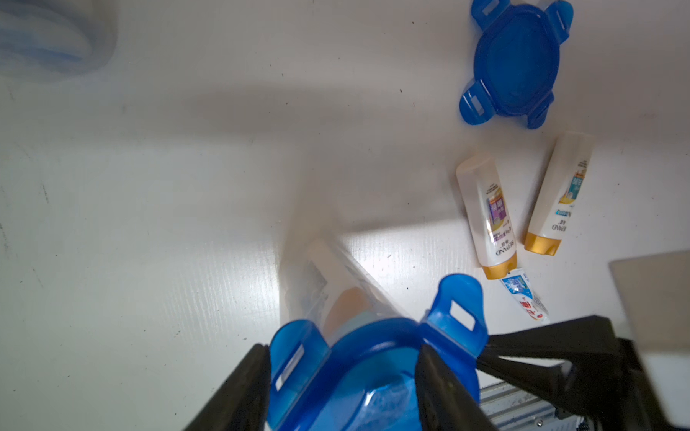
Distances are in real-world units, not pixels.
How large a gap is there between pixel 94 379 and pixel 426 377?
0.271 m

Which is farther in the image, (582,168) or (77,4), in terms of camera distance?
(582,168)

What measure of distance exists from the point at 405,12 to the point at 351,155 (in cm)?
11.3

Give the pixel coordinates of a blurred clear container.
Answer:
[36, 32]

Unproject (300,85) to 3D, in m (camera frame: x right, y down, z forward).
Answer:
(-0.034, -0.093, 0.194)

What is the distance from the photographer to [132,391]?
216mm

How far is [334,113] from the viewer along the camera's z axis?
0.673ft

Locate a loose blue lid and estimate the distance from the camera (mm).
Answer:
(514, 59), 228 mm

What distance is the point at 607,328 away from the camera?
0.138 m

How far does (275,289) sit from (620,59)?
1.338ft

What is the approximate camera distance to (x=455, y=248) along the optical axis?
0.882 feet

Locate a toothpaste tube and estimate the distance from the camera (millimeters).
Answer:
(523, 298), 292 millimeters

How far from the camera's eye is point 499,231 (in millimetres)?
247

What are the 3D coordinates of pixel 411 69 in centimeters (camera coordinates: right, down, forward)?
(5.5, -11.4, 21.3)

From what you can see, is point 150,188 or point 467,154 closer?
point 150,188

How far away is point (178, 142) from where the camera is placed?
183 millimetres

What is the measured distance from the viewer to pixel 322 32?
190mm

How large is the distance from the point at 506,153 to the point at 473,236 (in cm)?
8.5

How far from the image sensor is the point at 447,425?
0.068 metres
